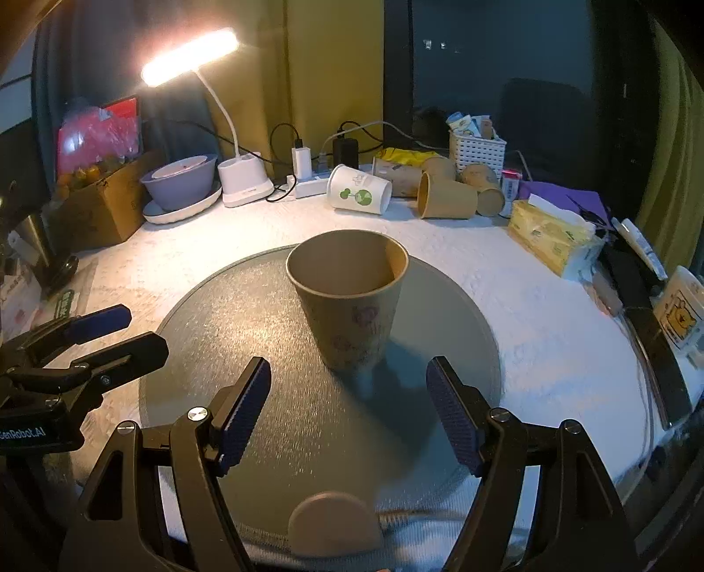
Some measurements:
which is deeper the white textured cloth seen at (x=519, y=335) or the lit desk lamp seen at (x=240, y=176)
The lit desk lamp
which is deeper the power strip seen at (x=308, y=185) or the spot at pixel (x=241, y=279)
The power strip seen at (x=308, y=185)
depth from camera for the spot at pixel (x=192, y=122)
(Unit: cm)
Approx. 41.8 cm
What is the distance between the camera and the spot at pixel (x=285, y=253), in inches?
Approx. 12.7 in
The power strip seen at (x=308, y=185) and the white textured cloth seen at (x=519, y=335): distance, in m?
Approx. 0.408 m
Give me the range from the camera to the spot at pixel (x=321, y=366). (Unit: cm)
Approx. 19.8 cm
